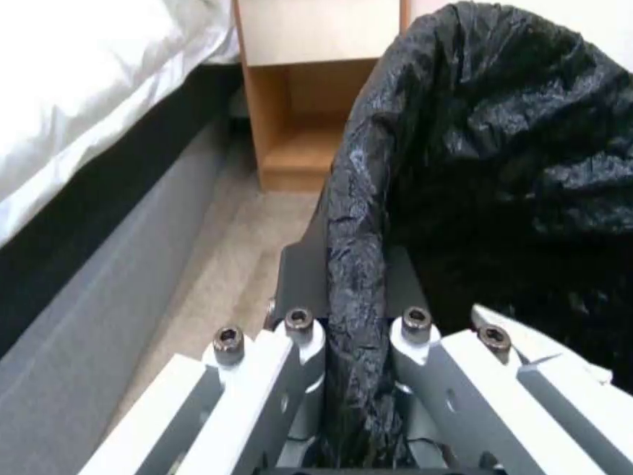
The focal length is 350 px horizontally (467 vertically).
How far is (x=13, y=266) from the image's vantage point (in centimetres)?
43.7

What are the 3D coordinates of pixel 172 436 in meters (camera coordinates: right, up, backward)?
(-0.032, -0.033, -0.077)

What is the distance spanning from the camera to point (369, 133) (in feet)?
0.429

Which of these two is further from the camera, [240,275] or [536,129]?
[240,275]

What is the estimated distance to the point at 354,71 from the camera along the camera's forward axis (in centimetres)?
110.1

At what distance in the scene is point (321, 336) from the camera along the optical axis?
0.103 m

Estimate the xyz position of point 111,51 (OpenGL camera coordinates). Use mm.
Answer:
(-299, 203, -502)

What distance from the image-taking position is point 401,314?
10.8cm

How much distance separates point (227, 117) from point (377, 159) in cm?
120.3

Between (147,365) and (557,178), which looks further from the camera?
(147,365)

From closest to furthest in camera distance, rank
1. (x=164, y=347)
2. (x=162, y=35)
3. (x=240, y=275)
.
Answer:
(x=162, y=35) < (x=164, y=347) < (x=240, y=275)

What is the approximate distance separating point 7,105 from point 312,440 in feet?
1.522

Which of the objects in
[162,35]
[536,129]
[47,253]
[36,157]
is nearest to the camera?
[536,129]

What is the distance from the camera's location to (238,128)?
4.378ft

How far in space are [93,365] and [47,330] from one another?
8.9cm

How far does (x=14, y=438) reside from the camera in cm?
43.5

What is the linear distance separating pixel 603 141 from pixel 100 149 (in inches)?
22.40

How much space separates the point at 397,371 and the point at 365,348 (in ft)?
0.035

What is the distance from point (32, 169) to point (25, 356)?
187 millimetres

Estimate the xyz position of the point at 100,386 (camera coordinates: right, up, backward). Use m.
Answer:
(-0.352, -0.181, -0.562)

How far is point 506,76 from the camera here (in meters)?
0.161

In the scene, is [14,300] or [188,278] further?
[188,278]

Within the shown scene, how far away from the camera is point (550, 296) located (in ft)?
0.677
